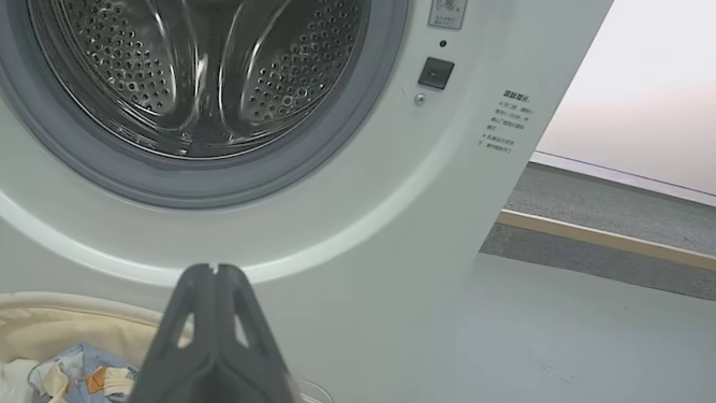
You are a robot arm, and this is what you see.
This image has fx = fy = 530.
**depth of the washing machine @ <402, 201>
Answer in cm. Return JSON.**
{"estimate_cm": 47.0}

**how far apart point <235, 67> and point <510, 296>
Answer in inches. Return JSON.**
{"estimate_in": 30.0}

